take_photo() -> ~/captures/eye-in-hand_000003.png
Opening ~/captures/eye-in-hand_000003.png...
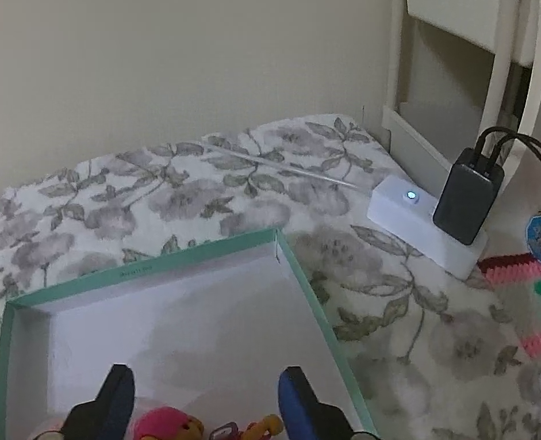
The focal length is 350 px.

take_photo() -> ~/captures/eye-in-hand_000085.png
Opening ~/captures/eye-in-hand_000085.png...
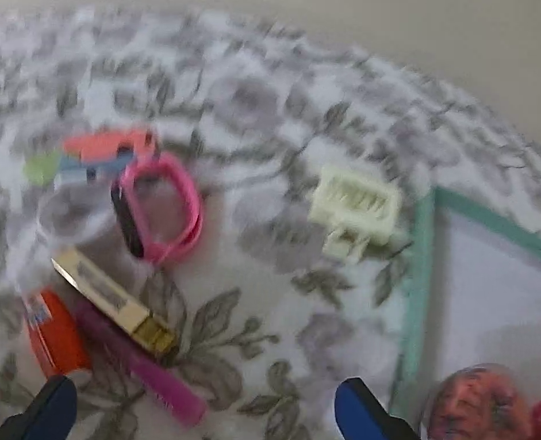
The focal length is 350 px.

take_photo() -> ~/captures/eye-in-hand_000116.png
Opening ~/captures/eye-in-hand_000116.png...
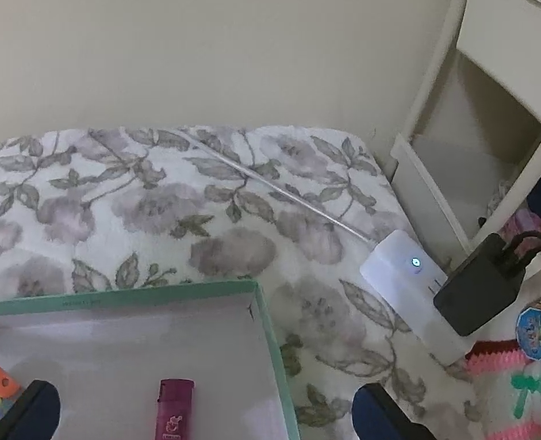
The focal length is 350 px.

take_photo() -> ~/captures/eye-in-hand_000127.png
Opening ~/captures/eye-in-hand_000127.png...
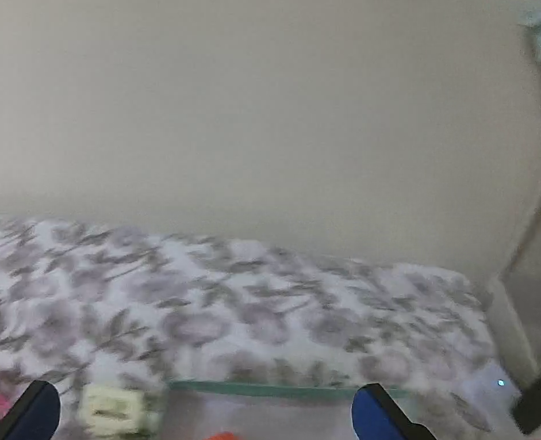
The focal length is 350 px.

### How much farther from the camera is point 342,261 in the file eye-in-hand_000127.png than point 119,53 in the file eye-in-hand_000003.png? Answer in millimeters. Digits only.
115

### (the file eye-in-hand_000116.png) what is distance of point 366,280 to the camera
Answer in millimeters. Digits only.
290

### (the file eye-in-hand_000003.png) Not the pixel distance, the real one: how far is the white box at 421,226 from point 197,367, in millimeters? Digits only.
222

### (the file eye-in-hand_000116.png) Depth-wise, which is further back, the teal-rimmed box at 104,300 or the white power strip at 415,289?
white power strip

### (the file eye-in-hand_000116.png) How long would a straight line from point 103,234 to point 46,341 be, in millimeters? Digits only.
101

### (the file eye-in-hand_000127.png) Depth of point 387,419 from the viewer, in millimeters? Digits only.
80

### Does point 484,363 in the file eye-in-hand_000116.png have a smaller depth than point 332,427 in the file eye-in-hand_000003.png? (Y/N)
N

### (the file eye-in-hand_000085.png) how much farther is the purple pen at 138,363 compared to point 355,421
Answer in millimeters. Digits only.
50

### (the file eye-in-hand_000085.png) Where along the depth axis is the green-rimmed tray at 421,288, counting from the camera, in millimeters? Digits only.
180

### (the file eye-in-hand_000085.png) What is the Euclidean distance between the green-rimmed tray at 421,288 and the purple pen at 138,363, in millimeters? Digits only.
151

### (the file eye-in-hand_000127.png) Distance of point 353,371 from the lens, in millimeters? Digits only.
342

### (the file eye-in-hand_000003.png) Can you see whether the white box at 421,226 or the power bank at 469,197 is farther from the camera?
white box

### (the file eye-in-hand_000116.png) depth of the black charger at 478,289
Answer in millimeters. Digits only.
215

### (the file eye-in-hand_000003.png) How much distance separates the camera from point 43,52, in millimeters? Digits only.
336

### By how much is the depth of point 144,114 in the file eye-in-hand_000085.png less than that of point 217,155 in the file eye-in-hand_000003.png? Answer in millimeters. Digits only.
145

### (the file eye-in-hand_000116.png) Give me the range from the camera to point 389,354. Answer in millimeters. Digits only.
247

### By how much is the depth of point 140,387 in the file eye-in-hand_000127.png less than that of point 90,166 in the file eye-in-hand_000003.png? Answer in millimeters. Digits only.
127

